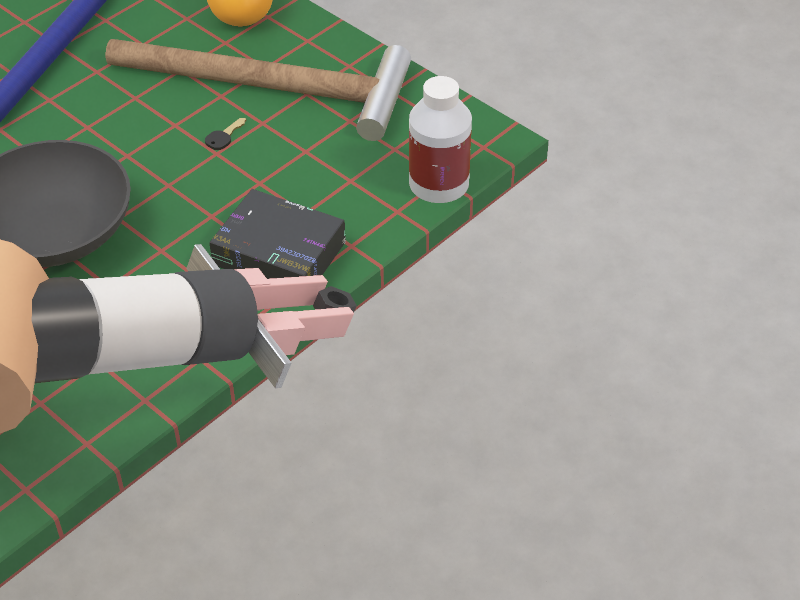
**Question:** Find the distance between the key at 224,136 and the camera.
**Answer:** Roughly 1.34 m.

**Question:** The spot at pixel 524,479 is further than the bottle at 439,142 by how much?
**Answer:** Roughly 0.99 m.

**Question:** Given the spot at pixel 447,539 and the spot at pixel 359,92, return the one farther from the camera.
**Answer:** The spot at pixel 447,539.

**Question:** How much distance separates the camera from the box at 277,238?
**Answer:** Roughly 1.22 m.

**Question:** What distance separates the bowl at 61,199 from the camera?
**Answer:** Roughly 1.28 m.

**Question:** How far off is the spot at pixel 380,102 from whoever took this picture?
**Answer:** Roughly 1.34 m.

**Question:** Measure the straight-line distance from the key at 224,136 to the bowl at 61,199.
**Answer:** Roughly 0.16 m.

